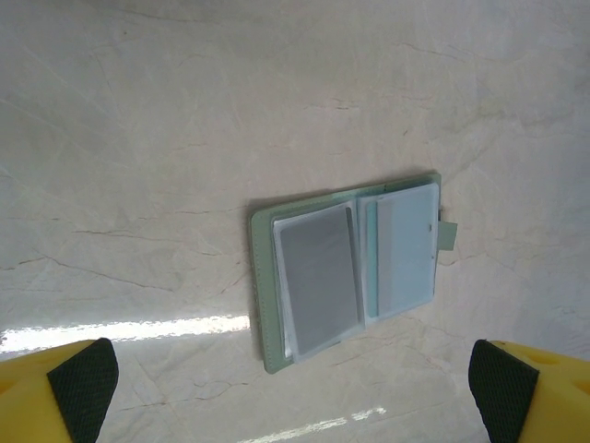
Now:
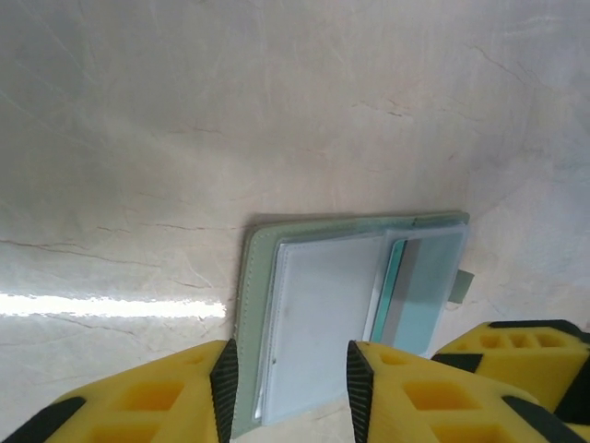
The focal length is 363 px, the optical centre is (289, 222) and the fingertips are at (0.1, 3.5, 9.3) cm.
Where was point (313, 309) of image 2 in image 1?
[310, 268]
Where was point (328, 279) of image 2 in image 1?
[316, 242]
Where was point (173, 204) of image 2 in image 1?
[184, 197]
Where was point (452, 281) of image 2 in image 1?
[435, 231]
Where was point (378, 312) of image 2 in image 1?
[368, 266]
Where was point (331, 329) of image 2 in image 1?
[330, 284]
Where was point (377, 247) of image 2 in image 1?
[353, 212]
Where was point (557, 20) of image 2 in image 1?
[479, 4]
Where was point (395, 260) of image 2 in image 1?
[372, 220]
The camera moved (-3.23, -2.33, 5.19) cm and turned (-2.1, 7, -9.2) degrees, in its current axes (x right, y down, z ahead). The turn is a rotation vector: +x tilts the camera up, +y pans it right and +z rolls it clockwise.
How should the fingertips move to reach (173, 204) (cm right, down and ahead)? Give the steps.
Match in image 1: (184, 197)
Lens distortion: small
Corrected for the turn = (184, 197) rotated by (2.1, -7, 9.2) degrees = (140, 161)
Parallax in y = 161 - 204 = -43 px
Pixels from centre = 161 - 222 = -61 px
Depth = (focal length * move down - pixels from centre * move ahead) / parallax = (363 * (-2.33) - (-61) * 5.19) / (-43) = (-845.79 - (-316.59)) / (-43) = -529.2 / (-43) = 12.3 cm
Right of the camera = (x - centre x) * depth / focal length = (173 - 289) * 12.3 / 363 = -3.9 cm
Down from the camera = (y - centre y) * depth / focal length = (204 - 222) * 12.3 / 363 = -0.6 cm
From the fingertips = (right, down, depth) - fingertips = (-3.9, -0.6, 12.3) - (0.1, 3.5, 9.3) = (-4.0, -4.1, 3.0) cm
Between the fingers? no
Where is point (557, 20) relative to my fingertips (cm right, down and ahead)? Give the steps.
Match in image 1: (479, 4)
Lens distortion: small
Corrected for the turn = (479, 4) rotated by (2.1, -7, 9.2) degrees = (460, 28)
Parallax in x = 460 - 557 = -97 px
Pixels from centre = 460 - 289 = 171 px
Depth = (focal length * move right - pixels from centre * move ahead) / parallax = (363 * (-3.23) - 171 * 5.19) / (-97) = (-1172.49 - 887.49) / (-97) = -2059.98 / (-97) = 21.2 cm
Right of the camera ≈ 15.8 cm
Down from the camera ≈ -11.9 cm
From the fingertips = (right, down, depth) - fingertips = (15.8, -11.9, 21.2) - (0.1, 3.5, 9.3) = (15.7, -15.4, 11.9) cm
Between the fingers? no
